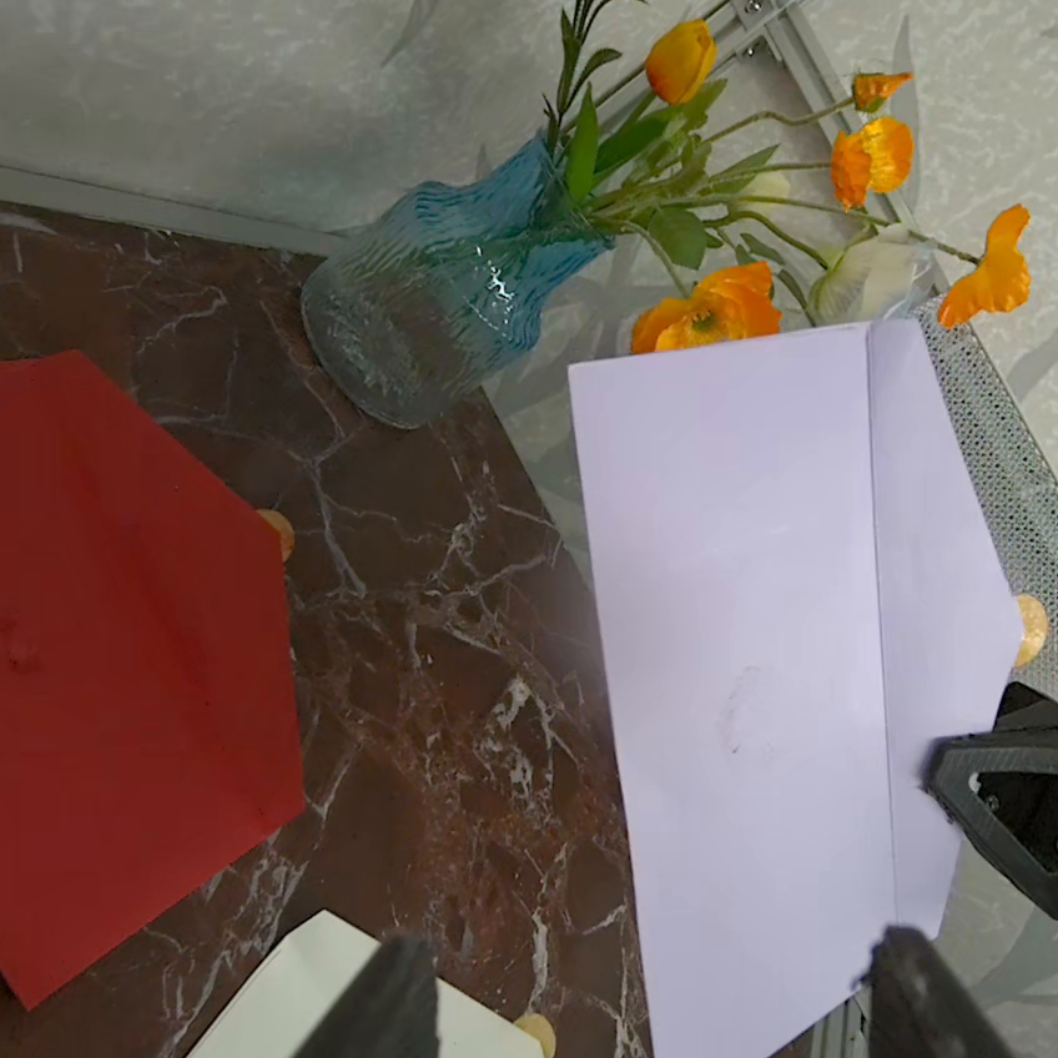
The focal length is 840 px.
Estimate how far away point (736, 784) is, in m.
0.26
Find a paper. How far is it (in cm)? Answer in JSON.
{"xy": [812, 629], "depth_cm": 26.4}
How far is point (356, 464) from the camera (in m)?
0.54
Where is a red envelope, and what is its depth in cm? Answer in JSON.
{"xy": [39, 577], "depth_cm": 33.1}
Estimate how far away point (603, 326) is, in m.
0.81
